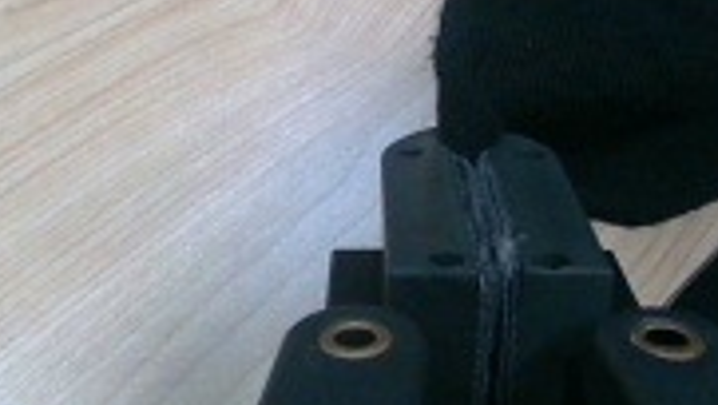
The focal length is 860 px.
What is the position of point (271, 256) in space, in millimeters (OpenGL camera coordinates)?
(-19, -12, -193)

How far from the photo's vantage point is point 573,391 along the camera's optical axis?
7.9 centimetres

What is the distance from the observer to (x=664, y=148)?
0.389 feet

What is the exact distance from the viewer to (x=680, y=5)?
123 mm

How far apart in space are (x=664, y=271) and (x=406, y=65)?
0.083 meters

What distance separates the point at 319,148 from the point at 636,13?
10.3 cm

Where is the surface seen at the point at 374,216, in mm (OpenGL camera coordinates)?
(4, -3, -201)

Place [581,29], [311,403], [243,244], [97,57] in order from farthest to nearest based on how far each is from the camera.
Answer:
1. [97,57]
2. [243,244]
3. [581,29]
4. [311,403]

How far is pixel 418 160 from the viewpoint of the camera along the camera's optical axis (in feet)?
0.331

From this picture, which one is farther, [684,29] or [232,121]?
[232,121]

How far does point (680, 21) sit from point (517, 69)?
31 mm

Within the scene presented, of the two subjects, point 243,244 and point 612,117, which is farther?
point 243,244

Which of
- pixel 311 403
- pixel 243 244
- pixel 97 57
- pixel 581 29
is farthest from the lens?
pixel 97 57

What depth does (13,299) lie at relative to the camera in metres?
0.183

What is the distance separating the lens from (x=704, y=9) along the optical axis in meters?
0.123

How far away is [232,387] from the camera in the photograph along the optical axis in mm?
177

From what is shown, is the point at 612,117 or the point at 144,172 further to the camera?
the point at 144,172

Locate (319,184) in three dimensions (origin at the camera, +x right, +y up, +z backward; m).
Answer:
(-0.009, 0.004, -0.204)

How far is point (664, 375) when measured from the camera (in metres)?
0.068

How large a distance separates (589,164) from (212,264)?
97 mm

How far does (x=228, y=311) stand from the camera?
0.185 meters

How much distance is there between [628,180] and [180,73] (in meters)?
0.132

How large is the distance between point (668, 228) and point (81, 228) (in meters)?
0.137
